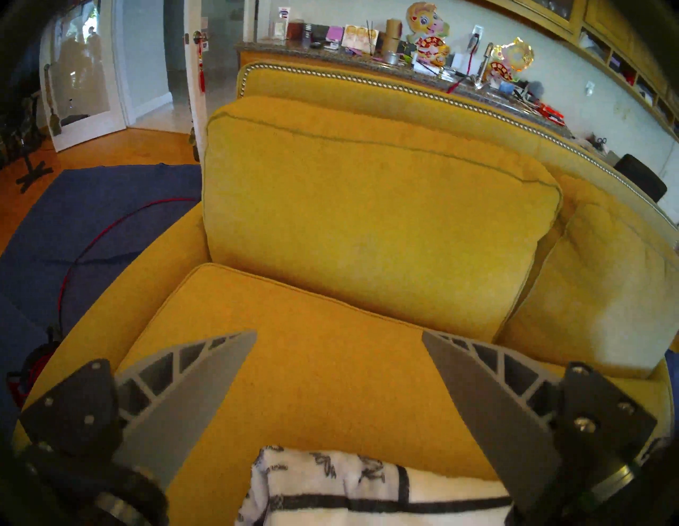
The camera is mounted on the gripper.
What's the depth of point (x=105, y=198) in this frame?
1.474 m

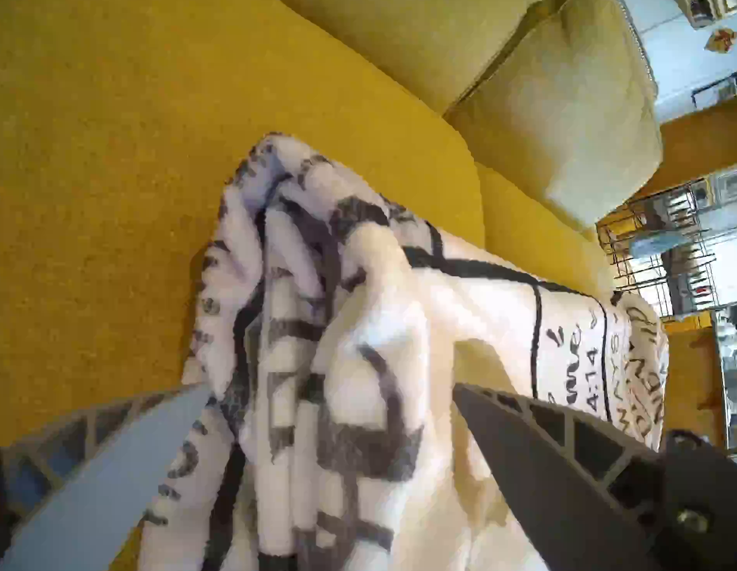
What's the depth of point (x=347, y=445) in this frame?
0.129 m

